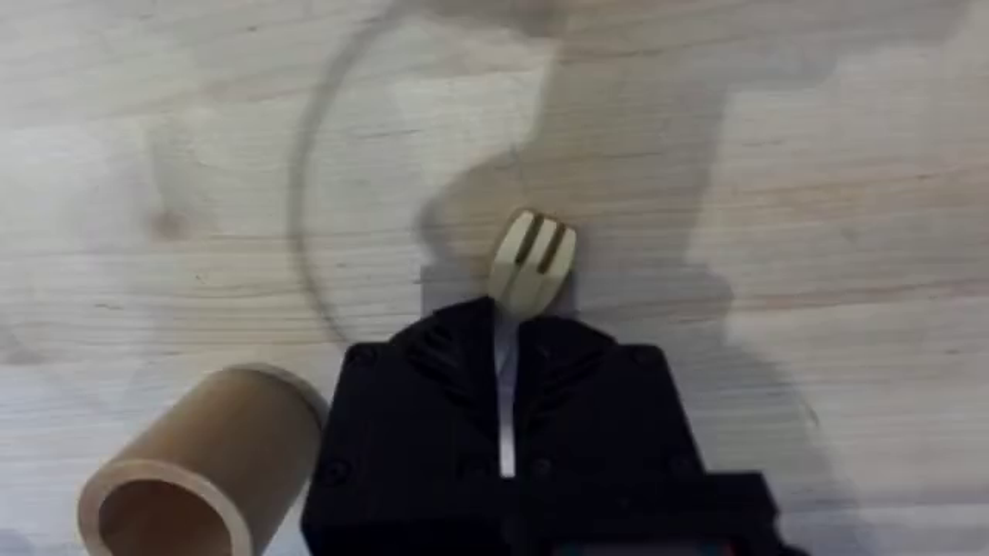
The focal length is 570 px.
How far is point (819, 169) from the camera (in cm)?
18.3
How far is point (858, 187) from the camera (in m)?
0.184
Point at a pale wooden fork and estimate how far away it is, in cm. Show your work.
Location: (533, 260)
Edge pixels: (496, 249), (563, 283)
Apparent size = √((563 − 496)² + (283 − 249)²) = 75 px
Actual size ≈ 2.8 cm
Depth = focal length × actual size / apparent size = 570 × 2.8 / 75 = 21.3 cm
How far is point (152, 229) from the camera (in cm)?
20.7
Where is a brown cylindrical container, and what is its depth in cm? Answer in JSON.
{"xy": [201, 464], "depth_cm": 17.5}
